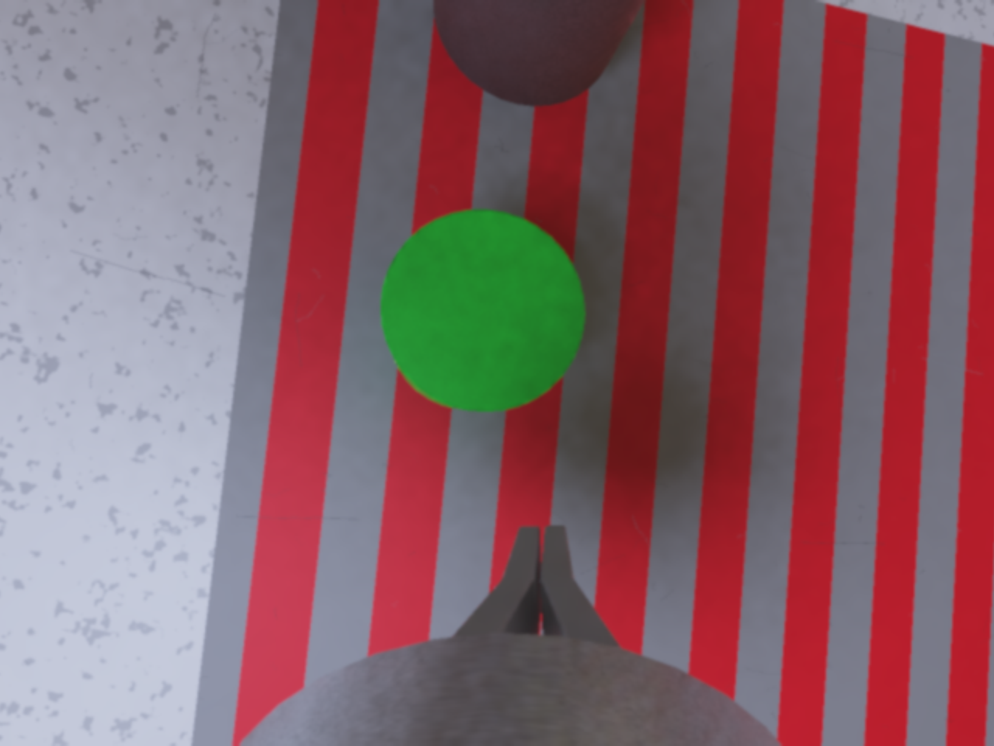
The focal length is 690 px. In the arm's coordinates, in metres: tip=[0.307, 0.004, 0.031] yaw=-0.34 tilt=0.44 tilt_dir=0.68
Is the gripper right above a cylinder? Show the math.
Cylinder: at (482, 311)
Going straight down, the gripper lands at: (490, 494)
Offset right in the picture ≈ -0.008 m
Offset up in the picture ≈ 0.062 m
Picture right, in the arm's axes = (cos(yaw), sin(yaw)) = (cos(-0.34), sin(-0.34)) = (0.943, -0.333)
Picture up, in the arm's axes = (-sin(yaw), cos(yaw)) = (0.333, 0.943)
Move = offset right * picture right + offset up * picture up = -0.008 * (0.943, -0.333) + 0.062 * (0.333, 0.943) = (0.013, 0.061) m
Goal = tip + move = (0.307, 0.004) + (0.013, 0.061) = (0.320, 0.065) m
Distance to move = sqrt(0.013^2 + 0.061^2) = 0.062 m
Lined up (within 0.02 m)? 0.062 >= 0.02, so no
